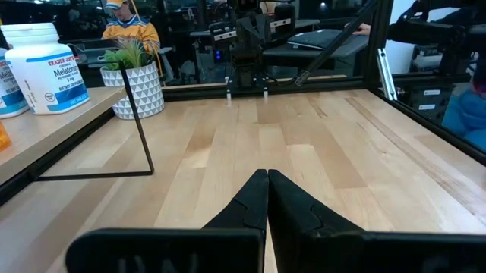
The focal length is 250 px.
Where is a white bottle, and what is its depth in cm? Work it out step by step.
Pixel: (41, 61)
Edge pixels: (15, 77), (70, 50)
Apparent size = √((70 - 15)² + (77 - 50)²) = 61 px
Physical size ≈ 5.8 cm
Depth = focal length × physical size / apparent size = 250 × 5.8 / 61 = 23.8 cm
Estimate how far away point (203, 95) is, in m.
0.74
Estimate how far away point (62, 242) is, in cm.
28.9
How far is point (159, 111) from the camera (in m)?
0.66
